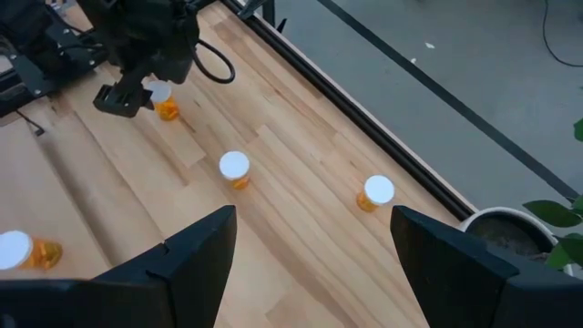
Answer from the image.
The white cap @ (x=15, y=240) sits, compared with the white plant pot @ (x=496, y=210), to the left in the photo.
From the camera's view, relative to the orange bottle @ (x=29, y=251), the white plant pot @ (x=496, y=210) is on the right.
